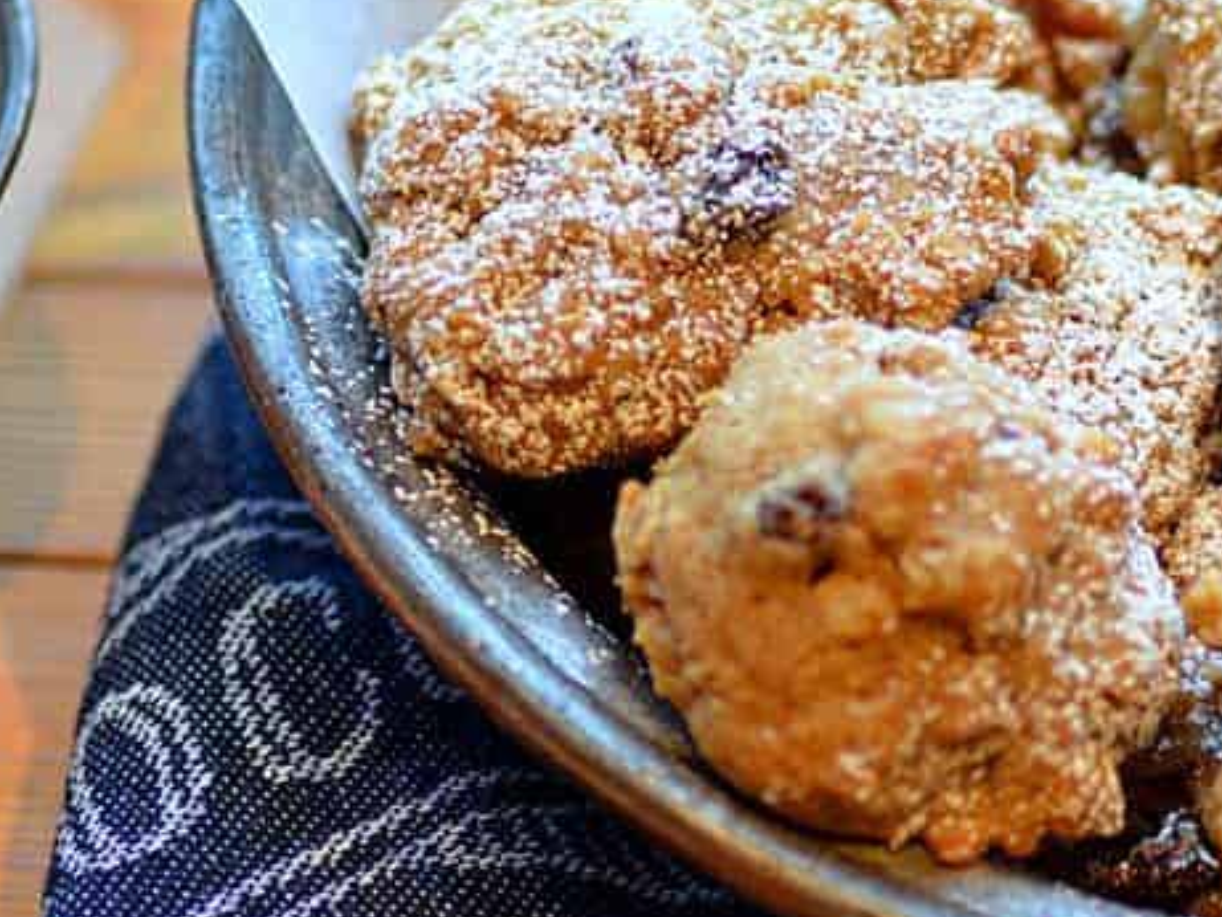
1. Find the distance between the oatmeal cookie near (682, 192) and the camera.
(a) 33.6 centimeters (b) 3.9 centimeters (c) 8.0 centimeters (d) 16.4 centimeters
a
